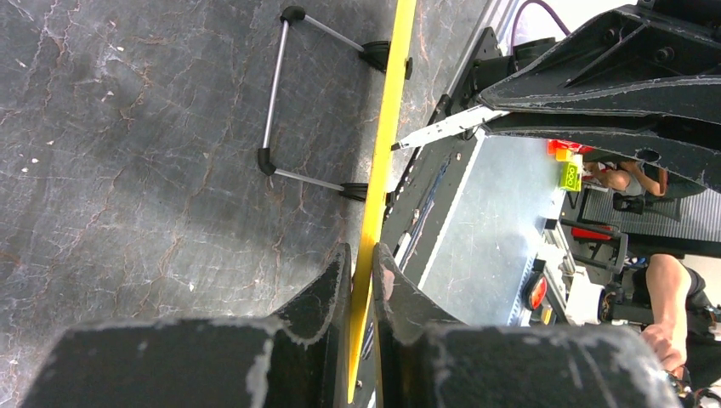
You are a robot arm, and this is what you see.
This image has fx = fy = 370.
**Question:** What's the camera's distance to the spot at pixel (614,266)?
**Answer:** 144.8 cm

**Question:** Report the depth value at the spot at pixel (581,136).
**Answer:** 18.1 cm

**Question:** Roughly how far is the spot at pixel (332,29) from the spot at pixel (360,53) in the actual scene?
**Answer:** 4.3 cm

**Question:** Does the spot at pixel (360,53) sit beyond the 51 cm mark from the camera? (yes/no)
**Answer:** no

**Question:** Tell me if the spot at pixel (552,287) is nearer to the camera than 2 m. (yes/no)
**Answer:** yes

